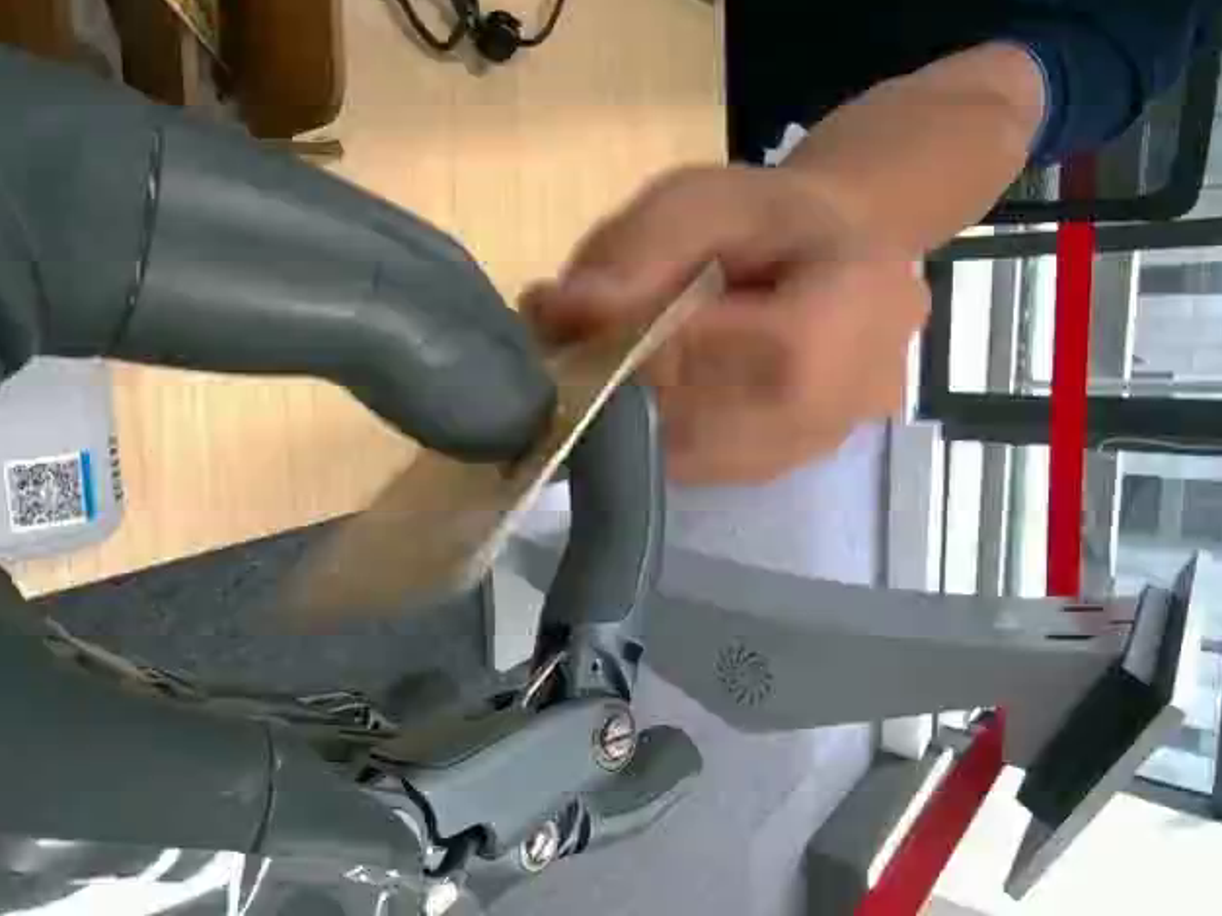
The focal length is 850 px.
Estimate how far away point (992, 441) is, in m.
3.29
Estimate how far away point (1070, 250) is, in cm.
122.6
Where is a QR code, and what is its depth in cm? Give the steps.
Pixel: (45, 478)
Opposite edges: (44, 459), (53, 527)
Size in pixels = sqrt((53 - 44)^2 + (527 - 459)^2) = 69 px
Physical size ≈ 2.2 cm
Depth = focal length * physical size / size in pixels = 850 * 2.2 / 69 = 27.1 cm
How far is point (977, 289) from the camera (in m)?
3.34
